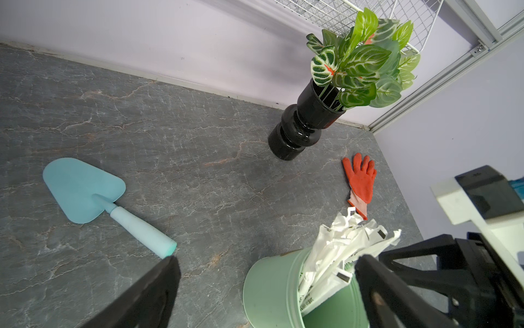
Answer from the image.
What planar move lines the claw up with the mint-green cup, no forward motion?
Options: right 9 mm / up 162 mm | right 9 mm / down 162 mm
right 9 mm / down 162 mm

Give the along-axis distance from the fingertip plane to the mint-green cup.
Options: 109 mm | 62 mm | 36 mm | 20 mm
62 mm

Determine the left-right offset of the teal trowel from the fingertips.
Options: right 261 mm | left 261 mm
left 261 mm

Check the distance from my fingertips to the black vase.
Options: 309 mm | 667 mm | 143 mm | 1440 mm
309 mm

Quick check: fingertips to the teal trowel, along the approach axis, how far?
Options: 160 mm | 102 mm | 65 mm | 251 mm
160 mm

